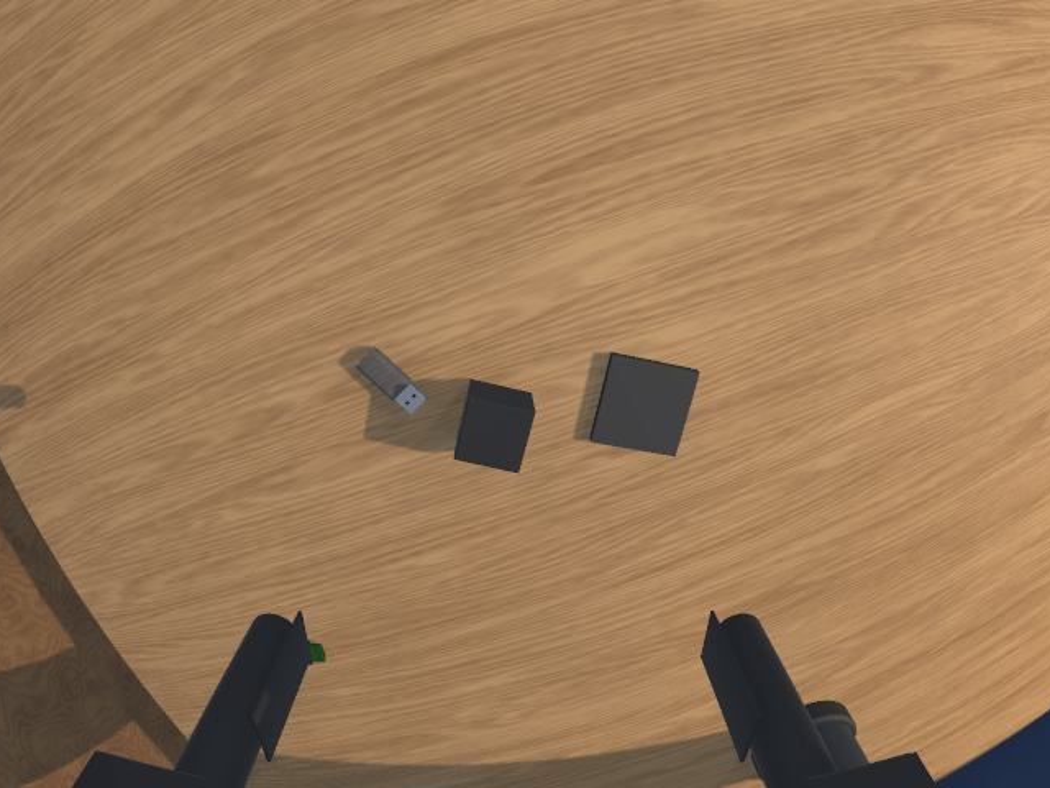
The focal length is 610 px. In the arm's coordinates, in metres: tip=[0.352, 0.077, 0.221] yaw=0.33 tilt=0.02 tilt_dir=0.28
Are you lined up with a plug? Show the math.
Plug: pixel (391, 380)
Going straight down, the gripper lands at: (498, 380)
Offset right in the image ≈ -0.054 m
Offset up in the image ≈ 0.004 m
Image right, in the arm's axes = (cos(yaw), sin(yaw)) = (cos(0.33), sin(0.33)) = (0.946, 0.324)
Image up, in the arm's axes = (-sin(yaw), cos(yaw)) = (-0.324, 0.946)
Move = offset right × image right + offset up × image up = -0.054 × (0.946, 0.324) + 0.004 × (-0.324, 0.946) = (-0.052, -0.014) m
Goal = tip + move = (0.352, 0.077) + (-0.052, -0.014) = (0.300, 0.063) m
Length of the move = √((-0.052)² + (-0.014)²) = 0.054 m
Lined up (within 0.02 m)? 0.054 ≥ 0.02, so no
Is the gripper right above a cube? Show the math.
Cube: pixel (494, 426)
Going straight down, the gripper lands at: (498, 380)
Offset right in the image ≈ -0.001 m
Offset up in the image ≈ -0.013 m
Image right, in the arm's axes = (cos(yaw), sin(yaw)) = (cos(0.33), sin(0.33)) = (0.946, 0.324)
Image up, in the arm's axes = (-sin(yaw), cos(yaw)) = (-0.324, 0.946)
Move = offset right × image right + offset up × image up = -0.001 × (0.946, 0.324) + (-0.013) × (-0.324, 0.946) = (0.003, -0.013) m
Goal = tip + move = (0.352, 0.077) + (0.003, -0.013) = (0.355, 0.064) m
Length of the move = √(0.003² + (-0.013)²) = 0.013 m
Lined up (within 0.02 m)? 0.013 < 0.02, so yes
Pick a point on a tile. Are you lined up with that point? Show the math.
Tile: pixel (643, 404)
Going straight down, the gripper lands at: (498, 380)
Offset right in the image ≈ 0.077 m
Offset up in the image ≈ -0.013 m
Image right, in the arm's axes = (cos(yaw), sin(yaw)) = (cos(0.33), sin(0.33)) = (0.946, 0.324)
Image up, in the arm's axes = (-sin(yaw), cos(yaw)) = (-0.324, 0.946)
Move = offset right × image right + offset up × image up = 0.077 × (0.946, 0.324) + (-0.013) × (-0.324, 0.946) = (0.077, 0.013) m
Goal = tip + move = (0.352, 0.077) + (0.077, 0.013) = (0.429, 0.090) m
Length of the move = √(0.077² + 0.013²) = 0.078 m
Lined up (within 0.02 m)? 0.078 ≥ 0.02, so no
